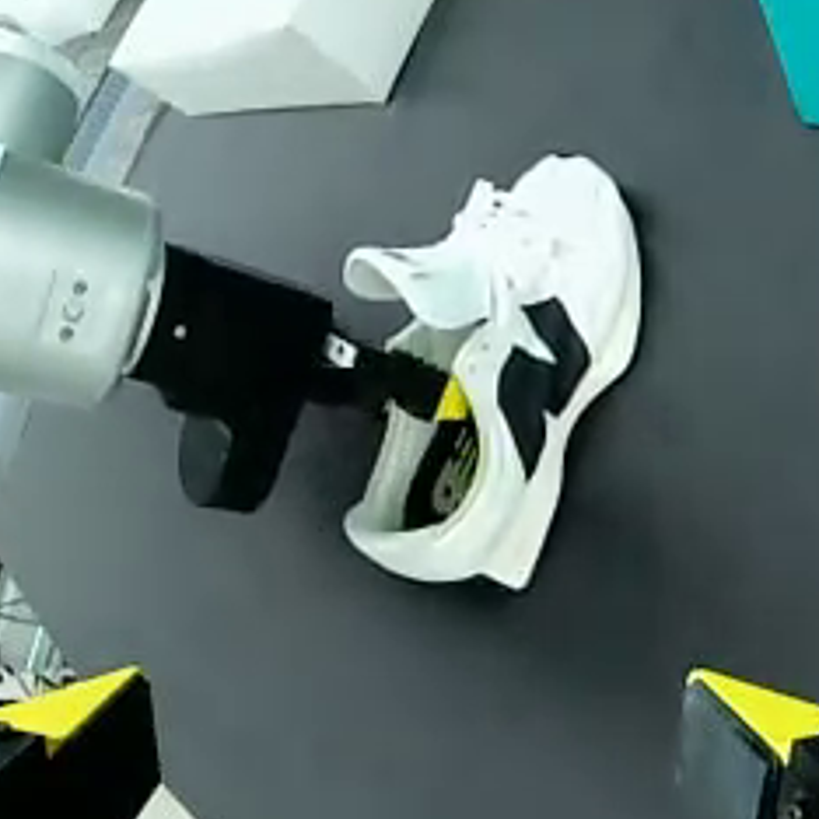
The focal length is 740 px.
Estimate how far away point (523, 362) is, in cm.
40.7
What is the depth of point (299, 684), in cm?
54.0
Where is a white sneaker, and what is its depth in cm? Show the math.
Position in the image: (526, 292)
Endpoints: (489, 575), (494, 190)
Size in the image = √((494 - 489)² + (575 - 190)²) = 385 px
Actual size ≈ 24.1 cm
Depth = focal length × actual size / size in the image = 740 × 24.1 / 385 = 46.3 cm
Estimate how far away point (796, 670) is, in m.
0.345
